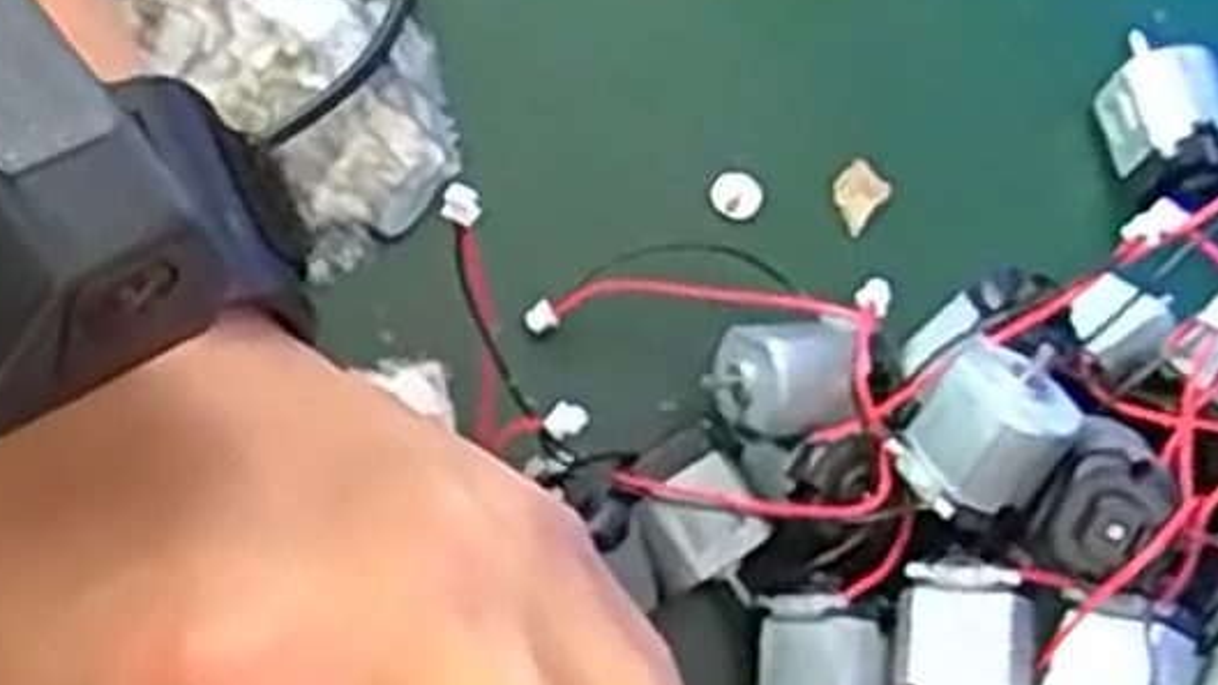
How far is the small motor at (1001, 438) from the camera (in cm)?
25.2
